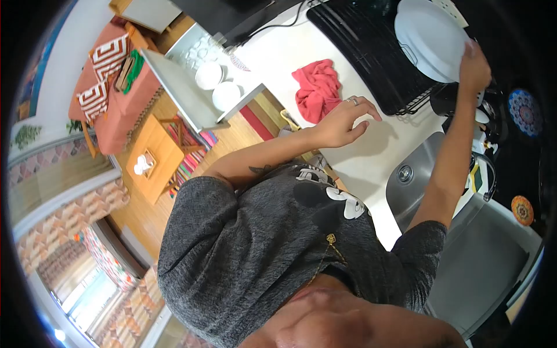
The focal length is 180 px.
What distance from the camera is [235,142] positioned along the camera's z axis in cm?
139.9

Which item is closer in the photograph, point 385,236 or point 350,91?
point 350,91

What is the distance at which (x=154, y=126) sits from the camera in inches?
40.08

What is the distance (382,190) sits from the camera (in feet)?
1.695

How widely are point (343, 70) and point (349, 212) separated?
0.412 m

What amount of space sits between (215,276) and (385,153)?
54.4 cm

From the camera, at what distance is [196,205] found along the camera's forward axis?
0.218m

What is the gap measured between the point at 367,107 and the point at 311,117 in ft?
0.702

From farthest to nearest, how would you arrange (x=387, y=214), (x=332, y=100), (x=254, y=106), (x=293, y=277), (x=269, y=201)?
(x=254, y=106) > (x=387, y=214) > (x=332, y=100) > (x=269, y=201) > (x=293, y=277)

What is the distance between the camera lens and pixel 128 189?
1718mm

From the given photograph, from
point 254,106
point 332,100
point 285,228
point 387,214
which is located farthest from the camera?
point 254,106

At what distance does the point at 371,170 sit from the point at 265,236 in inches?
17.33

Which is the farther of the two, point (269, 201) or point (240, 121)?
point (240, 121)

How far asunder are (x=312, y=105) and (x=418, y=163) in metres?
0.635

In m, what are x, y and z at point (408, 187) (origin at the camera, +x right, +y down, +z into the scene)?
(0.641, 0.047, 0.724)

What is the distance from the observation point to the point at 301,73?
416 mm

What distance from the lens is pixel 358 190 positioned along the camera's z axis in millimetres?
524

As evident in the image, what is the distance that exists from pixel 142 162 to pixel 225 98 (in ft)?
2.580

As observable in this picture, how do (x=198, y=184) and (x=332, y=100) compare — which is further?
(x=332, y=100)

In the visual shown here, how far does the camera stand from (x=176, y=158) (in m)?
1.049

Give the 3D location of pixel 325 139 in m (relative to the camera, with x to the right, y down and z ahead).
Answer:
(0.080, -0.068, 0.304)

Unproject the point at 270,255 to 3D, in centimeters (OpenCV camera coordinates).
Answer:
(-1.0, 8.4, 18.0)

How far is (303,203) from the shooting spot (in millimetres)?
244
